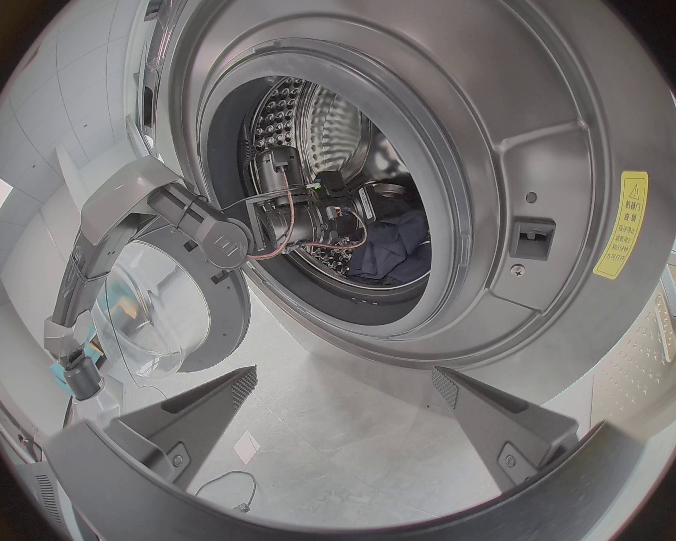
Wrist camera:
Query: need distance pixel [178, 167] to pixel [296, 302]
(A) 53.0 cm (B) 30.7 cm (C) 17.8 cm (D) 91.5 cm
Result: B
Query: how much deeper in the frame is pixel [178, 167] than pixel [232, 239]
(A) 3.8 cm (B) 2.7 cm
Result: A
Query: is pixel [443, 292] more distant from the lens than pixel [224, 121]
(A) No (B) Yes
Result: A
